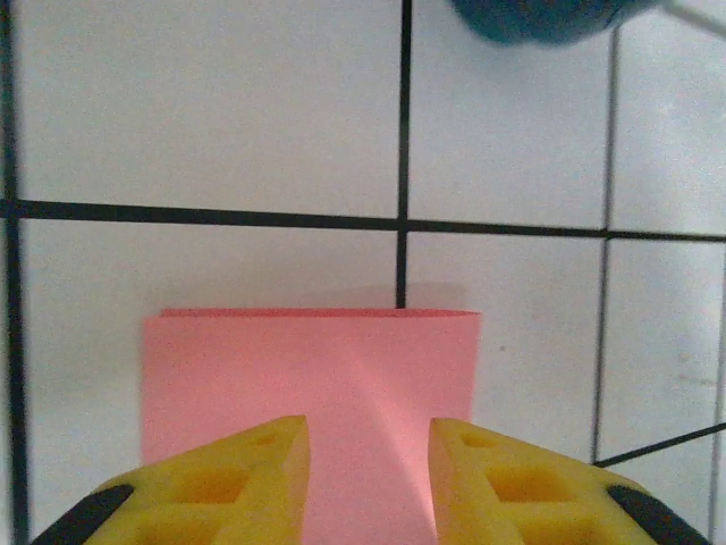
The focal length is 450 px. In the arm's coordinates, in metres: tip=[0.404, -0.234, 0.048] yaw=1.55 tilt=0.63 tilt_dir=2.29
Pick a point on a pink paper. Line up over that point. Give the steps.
Pink paper: at (369, 374)
Spot straight below the gripper: (300, 388)
Offset right in the image ~ 0.022 m
Offset up in the image ~ 0.001 m
Image right, in the arm's axes = (cos(yaw), sin(yaw)) = (cos(1.55), sin(1.55)) = (0.021, 1.000)
Image up, in the arm's axes = (-sin(yaw), cos(yaw)) = (-1.000, 0.021)
Move = offset right * image right + offset up * image up = 0.022 * (0.021, 1.000) + 0.001 * (-1.000, 0.021) = (-0.001, 0.022) m
Target = tip + move = (0.404, -0.234) + (-0.001, 0.022) = (0.403, -0.212) m
Distance to move = sqrt((-0.001)**2 + 0.022**2) = 0.022 m
Lined up to begin with (within 0.02 m)? 0.022 >= 0.02, so no
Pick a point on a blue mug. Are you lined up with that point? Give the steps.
Blue mug: at (505, 22)
Spot straight below the gripper: (300, 388)
Offset right in the image ~ 0.060 m
Offset up in the image ~ 0.108 m
Image right, in the arm's axes = (cos(yaw), sin(yaw)) = (cos(1.55), sin(1.55)) = (0.021, 1.000)
Image up, in the arm's axes = (-sin(yaw), cos(yaw)) = (-1.000, 0.021)
Move = offset right * image right + offset up * image up = 0.060 * (0.021, 1.000) + 0.108 * (-1.000, 0.021) = (-0.107, 0.062) m
Target = tip + move = (0.404, -0.234) + (-0.107, 0.062) = (0.297, -0.172) m
Distance to move = sqrt((-0.107)**2 + 0.062**2) = 0.124 m
Lined up (within 0.02 m)? 0.124 >= 0.02, so no
